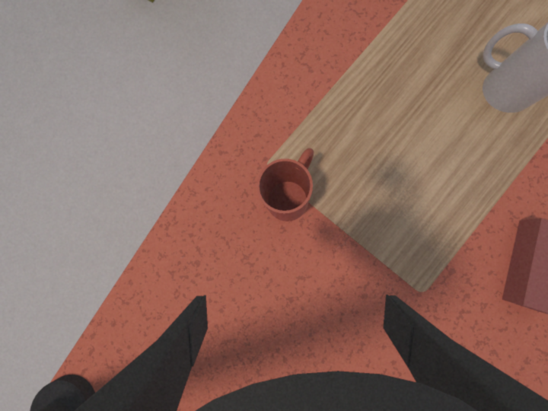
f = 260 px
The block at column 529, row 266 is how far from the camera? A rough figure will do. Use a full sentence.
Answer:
The block at column 529, row 266 lies at roughly 0.34 m from the camera.
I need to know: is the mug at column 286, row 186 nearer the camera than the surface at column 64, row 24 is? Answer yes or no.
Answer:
yes
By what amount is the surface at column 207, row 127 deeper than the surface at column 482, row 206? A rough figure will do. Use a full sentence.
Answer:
Taking the surface at column 482, row 206 as the reference, the surface at column 207, row 127 is farther away by 0.75 m.
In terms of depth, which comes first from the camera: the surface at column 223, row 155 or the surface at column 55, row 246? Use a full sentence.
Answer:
In this photo, of the surface at column 223, row 155 and the surface at column 55, row 246, the one closer to the camera is the surface at column 223, row 155.
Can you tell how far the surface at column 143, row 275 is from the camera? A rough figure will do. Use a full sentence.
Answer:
From the lens, the surface at column 143, row 275 is about 0.42 m away.
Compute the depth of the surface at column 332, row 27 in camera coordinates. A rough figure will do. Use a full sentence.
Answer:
In this image, the depth of the surface at column 332, row 27 is roughly 0.46 m.
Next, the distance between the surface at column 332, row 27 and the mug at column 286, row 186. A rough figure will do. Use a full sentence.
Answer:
distance from the surface at column 332, row 27 to the mug at column 286, row 186 is roughly 0.30 m
